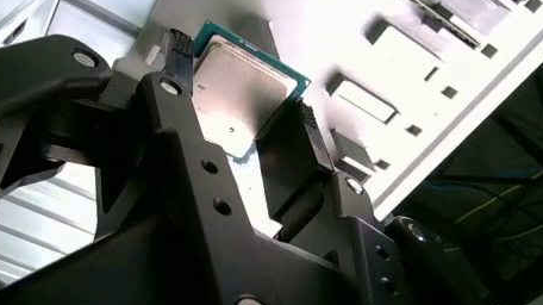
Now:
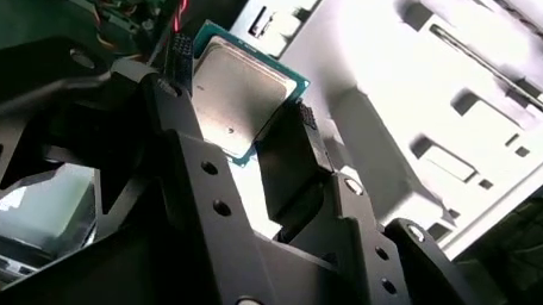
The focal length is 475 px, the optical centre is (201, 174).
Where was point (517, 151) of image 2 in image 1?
[443, 92]
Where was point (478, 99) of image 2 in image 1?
[391, 27]
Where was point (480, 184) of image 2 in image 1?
[407, 129]
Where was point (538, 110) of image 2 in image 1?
[453, 35]
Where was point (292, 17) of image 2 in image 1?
out of view
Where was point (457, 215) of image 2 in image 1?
[386, 165]
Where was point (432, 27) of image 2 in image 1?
out of view
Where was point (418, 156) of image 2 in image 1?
[331, 93]
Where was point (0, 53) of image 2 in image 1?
on the gripper
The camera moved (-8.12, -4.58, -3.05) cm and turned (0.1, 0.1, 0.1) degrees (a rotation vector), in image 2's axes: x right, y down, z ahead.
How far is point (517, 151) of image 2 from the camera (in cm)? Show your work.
Match in image 1: (443, 92)
Lens distortion: too large to triangulate
Estimated depth ≈ 40.5 cm
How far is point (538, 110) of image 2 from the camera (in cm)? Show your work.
Match in image 1: (453, 35)
Lens distortion: too large to triangulate
Estimated depth ≈ 34.6 cm
